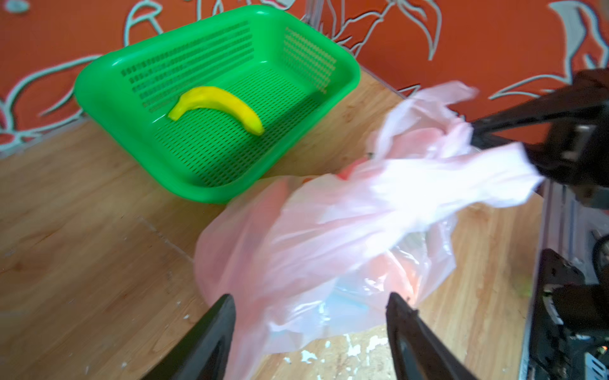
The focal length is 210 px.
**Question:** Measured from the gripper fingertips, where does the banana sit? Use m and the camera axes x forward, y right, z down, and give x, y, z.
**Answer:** 0.280, -0.157, -0.187

